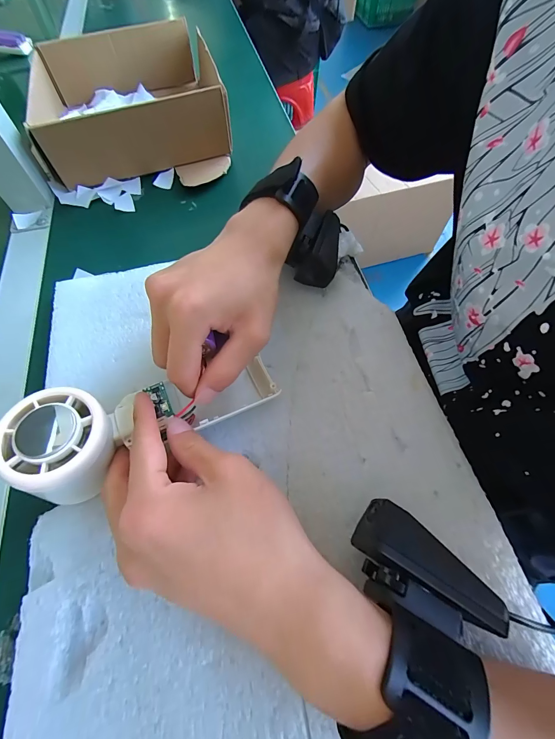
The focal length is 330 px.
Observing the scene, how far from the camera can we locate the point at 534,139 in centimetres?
17.5

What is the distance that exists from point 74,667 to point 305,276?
285 mm

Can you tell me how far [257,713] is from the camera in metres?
0.178

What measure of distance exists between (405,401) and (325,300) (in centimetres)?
10.3

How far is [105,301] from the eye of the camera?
27.7cm

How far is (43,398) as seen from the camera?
0.187m

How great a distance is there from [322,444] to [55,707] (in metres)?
0.193

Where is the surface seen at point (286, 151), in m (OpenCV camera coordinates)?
(0.008, -0.210, 0.296)

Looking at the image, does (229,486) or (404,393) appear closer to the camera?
(229,486)

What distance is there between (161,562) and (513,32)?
31.7 centimetres

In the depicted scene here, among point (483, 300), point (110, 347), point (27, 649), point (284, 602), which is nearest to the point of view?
point (284, 602)

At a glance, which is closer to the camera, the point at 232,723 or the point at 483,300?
the point at 232,723

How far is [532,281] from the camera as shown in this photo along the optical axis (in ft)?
0.654

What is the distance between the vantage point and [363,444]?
0.763ft

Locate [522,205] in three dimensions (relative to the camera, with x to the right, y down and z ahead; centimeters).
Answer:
(14.0, -9.5, 18.8)

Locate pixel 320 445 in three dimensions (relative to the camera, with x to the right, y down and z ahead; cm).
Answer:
(2.8, 5.0, 23.3)

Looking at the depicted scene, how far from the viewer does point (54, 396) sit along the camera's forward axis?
188mm

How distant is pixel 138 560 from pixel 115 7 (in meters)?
1.050

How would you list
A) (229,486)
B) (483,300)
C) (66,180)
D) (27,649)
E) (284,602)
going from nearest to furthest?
1. (284,602)
2. (229,486)
3. (27,649)
4. (483,300)
5. (66,180)

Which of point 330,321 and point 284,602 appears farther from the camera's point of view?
point 330,321

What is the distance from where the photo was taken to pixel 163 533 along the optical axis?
0.464 ft

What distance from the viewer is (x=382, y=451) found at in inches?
9.11

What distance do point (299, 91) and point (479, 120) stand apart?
1.258 meters
